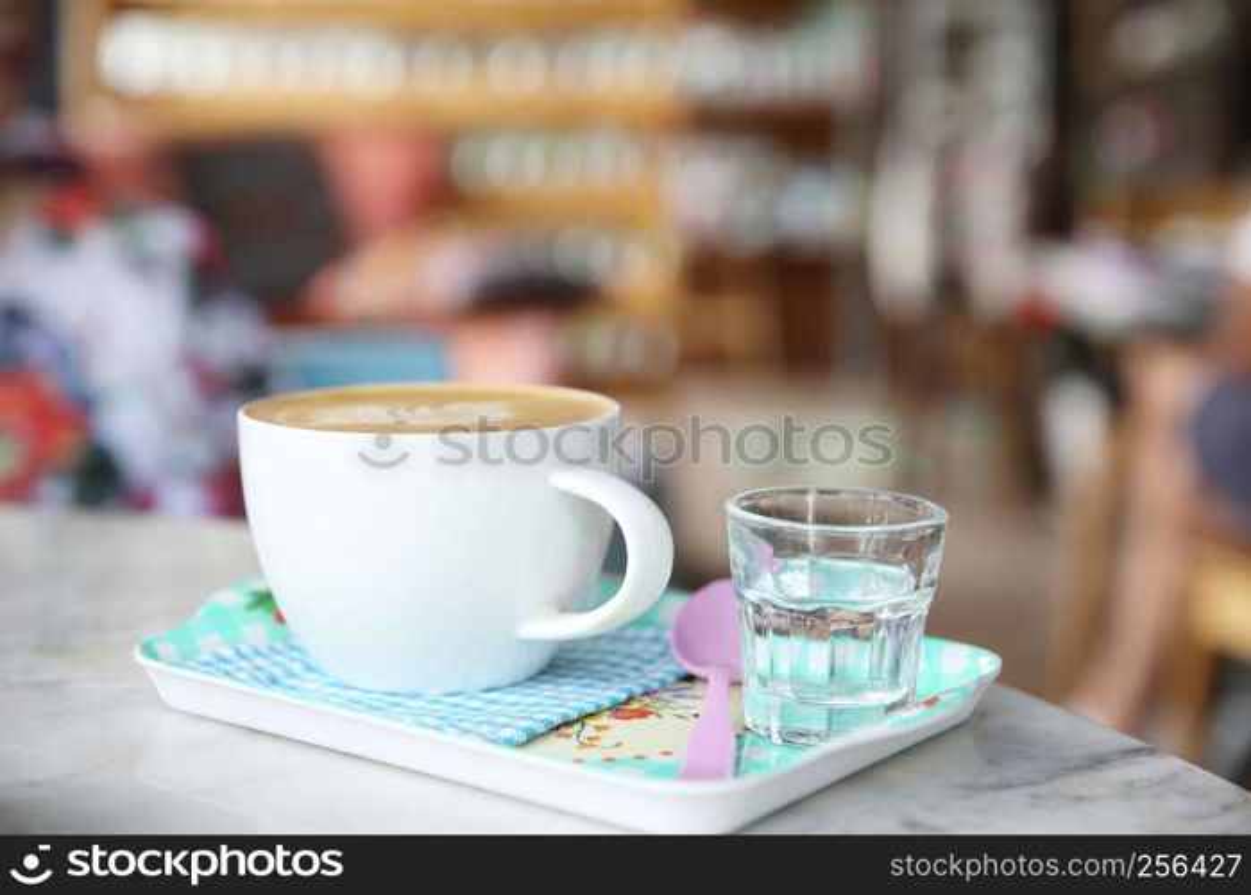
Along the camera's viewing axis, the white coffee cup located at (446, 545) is 585 mm out.
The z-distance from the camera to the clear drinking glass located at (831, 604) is 586 mm.
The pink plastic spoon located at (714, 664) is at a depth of 631 mm.
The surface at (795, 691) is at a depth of 587 mm.
